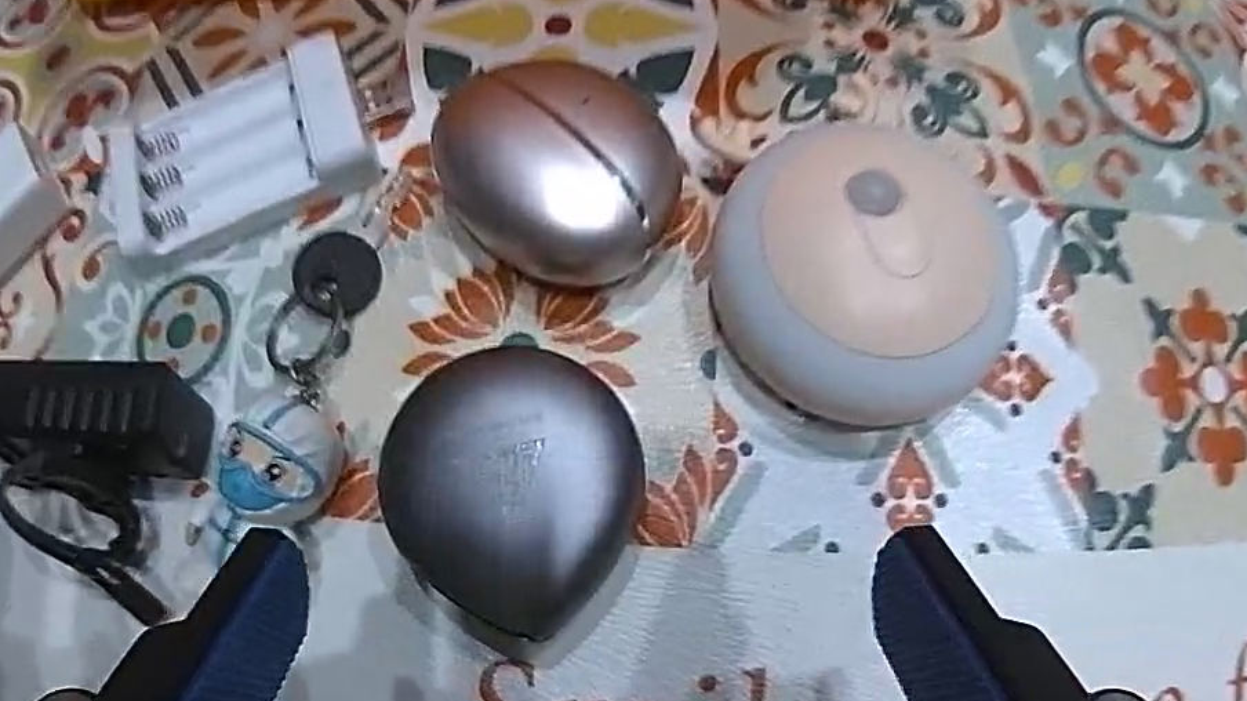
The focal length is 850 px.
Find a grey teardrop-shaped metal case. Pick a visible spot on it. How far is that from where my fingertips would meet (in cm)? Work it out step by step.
Where the fingertips would meet: pixel (593, 550), depth ≈ 12.9 cm
Grey teardrop-shaped metal case: pixel (513, 487), depth ≈ 16.3 cm
Ahead = object depth - fingertip depth = 16.3 - 12.9 = 3.4 cm
Right of the fingertips ≈ -1.5 cm
Down from the fingertips ≈ -0.3 cm
Straight-line distance = √(ahead² + right² + down²) = √(3.4² + (-1.5)² + (-0.3)²) = 3.7 cm
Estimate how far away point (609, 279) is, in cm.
19.3
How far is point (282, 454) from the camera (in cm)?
16.9
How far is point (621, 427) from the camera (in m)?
0.169
